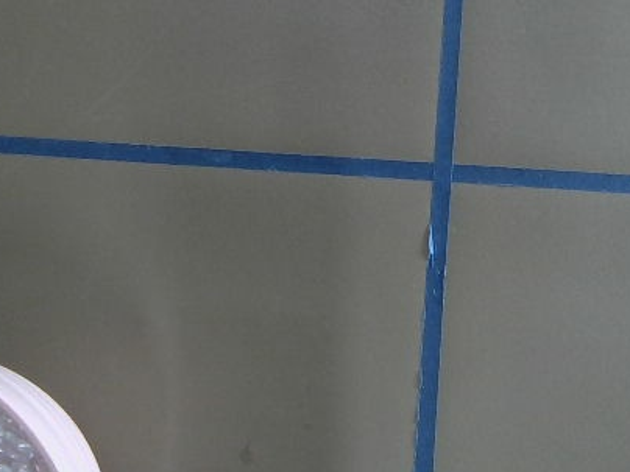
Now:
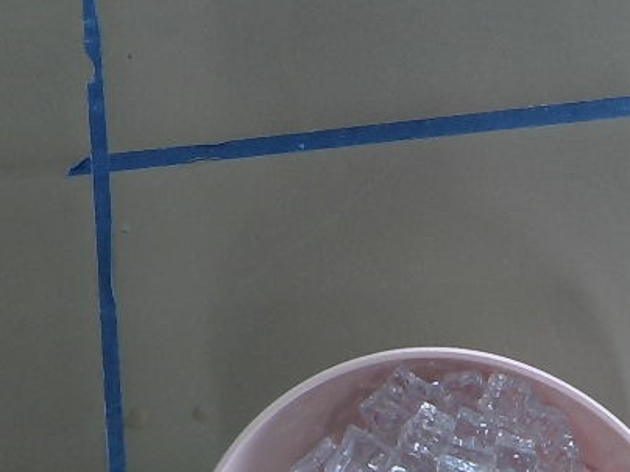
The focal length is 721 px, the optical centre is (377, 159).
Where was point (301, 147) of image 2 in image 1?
out of view
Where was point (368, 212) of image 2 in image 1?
out of view
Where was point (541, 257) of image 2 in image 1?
[117, 282]
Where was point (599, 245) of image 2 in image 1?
[169, 279]
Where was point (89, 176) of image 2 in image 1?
out of view
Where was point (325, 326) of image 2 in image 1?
out of view
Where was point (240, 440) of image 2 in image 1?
out of view
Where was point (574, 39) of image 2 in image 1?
[186, 90]
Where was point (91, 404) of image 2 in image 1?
out of view
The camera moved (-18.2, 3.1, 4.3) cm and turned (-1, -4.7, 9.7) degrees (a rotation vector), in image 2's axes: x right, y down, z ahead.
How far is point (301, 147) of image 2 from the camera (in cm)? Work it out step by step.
Match in image 1: out of view, so can't triangulate
Estimated depth ≈ 38.7 cm
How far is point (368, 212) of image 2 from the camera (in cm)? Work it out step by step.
Match in image 1: out of view, so can't triangulate
Estimated depth ≈ 38.0 cm
